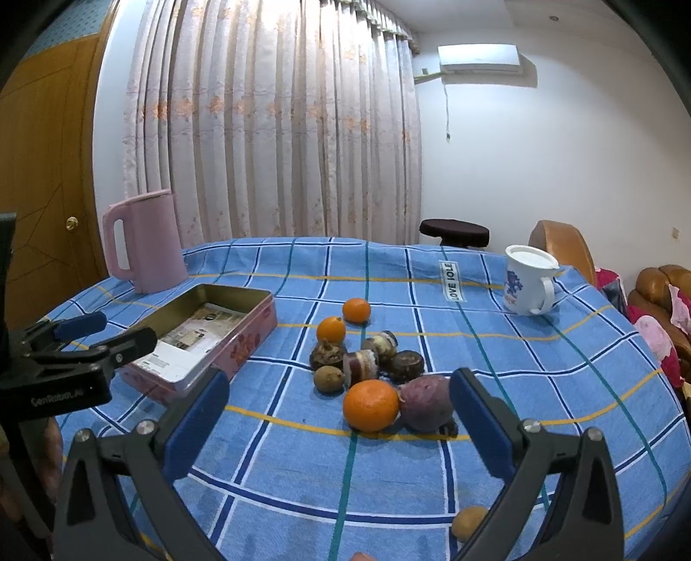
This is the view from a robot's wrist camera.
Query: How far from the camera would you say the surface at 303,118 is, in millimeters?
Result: Roughly 1290 millimeters.
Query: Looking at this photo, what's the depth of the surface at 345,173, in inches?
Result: Maybe 66.9 inches.
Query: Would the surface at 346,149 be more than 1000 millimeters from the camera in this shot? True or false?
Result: true
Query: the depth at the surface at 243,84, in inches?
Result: 38.0 inches or so.
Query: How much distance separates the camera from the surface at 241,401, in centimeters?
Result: Somewhere near 23.2 centimeters.
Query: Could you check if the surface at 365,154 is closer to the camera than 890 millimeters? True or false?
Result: false
